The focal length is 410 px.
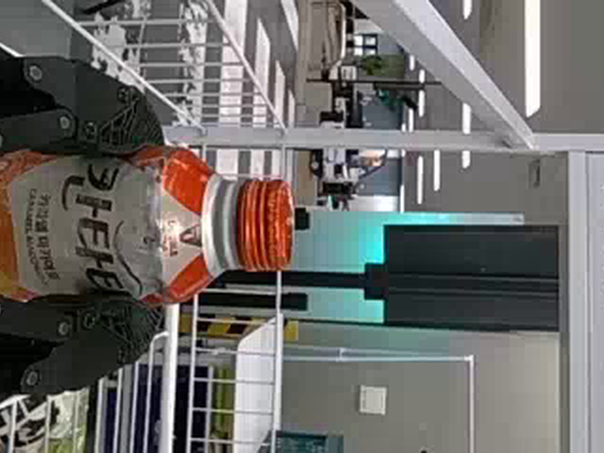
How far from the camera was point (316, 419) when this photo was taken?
1965 millimetres

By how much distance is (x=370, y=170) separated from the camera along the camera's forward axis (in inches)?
306.97

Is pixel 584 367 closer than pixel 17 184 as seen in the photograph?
No

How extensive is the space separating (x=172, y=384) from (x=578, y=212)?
381mm

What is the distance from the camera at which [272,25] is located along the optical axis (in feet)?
15.014

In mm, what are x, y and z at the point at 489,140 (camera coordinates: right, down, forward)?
(158, -73, 341)

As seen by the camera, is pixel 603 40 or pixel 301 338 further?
pixel 603 40

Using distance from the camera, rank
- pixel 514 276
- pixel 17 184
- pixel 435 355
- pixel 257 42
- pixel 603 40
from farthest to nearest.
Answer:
pixel 257 42 → pixel 603 40 → pixel 435 355 → pixel 514 276 → pixel 17 184

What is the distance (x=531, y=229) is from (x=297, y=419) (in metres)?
1.393

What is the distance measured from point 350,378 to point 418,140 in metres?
1.788

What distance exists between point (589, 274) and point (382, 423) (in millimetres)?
1815

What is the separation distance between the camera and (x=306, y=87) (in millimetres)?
6280

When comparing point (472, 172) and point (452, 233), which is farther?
point (472, 172)

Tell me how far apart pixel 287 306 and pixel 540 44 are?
3536 millimetres

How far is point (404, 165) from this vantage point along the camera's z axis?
7.930 meters

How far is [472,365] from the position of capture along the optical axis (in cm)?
178.5

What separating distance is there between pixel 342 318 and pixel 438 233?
32.64 inches

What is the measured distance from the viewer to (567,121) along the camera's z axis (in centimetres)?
302.8

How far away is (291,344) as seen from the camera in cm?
198.9

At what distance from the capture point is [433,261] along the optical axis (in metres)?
1.265

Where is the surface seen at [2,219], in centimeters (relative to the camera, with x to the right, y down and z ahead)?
(-10.9, -0.2, 14.8)

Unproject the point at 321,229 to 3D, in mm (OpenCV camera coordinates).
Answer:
(98, 13, 2005)

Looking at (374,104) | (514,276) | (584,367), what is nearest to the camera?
(584,367)
